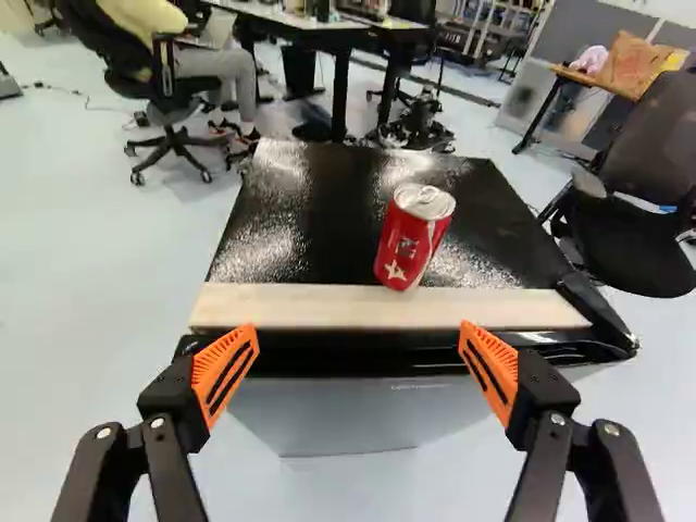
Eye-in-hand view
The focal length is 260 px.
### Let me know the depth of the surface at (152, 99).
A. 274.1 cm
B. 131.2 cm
B.

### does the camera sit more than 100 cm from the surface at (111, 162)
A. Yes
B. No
A.

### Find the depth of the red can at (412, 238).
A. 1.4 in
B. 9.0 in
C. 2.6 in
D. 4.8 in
B.

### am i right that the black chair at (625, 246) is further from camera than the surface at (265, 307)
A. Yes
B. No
A.

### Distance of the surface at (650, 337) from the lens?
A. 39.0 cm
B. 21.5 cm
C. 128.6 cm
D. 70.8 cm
C.

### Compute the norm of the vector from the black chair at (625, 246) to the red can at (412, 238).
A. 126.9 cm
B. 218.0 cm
A.

